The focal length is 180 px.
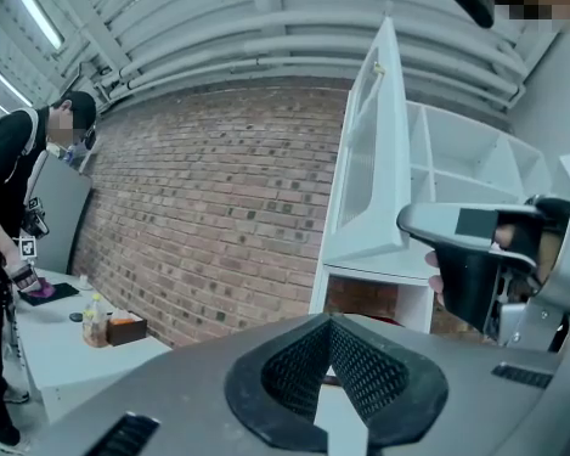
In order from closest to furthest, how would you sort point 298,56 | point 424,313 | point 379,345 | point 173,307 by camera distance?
point 379,345, point 424,313, point 173,307, point 298,56

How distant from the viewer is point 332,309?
65.7 cm

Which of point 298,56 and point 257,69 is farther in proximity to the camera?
point 257,69

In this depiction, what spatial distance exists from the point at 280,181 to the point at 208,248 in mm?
463

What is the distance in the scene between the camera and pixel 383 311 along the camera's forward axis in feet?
1.978

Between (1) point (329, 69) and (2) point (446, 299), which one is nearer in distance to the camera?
(2) point (446, 299)

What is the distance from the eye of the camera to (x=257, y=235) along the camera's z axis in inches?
32.32

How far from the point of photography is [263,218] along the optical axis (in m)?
0.836

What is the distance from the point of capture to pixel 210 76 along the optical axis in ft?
4.263

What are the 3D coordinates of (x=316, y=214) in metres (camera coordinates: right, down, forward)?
(0.135, -0.058, 0.781)

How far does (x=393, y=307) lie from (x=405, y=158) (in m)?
0.656

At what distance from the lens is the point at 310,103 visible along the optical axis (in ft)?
3.264

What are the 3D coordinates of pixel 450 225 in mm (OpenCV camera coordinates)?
(113, -2, 95)

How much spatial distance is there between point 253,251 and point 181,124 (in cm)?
114.6

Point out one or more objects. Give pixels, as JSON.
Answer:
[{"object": "door", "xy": [372, 159]}]

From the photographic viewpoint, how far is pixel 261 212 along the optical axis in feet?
2.780

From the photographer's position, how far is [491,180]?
46.2 centimetres

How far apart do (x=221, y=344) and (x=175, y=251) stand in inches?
39.00
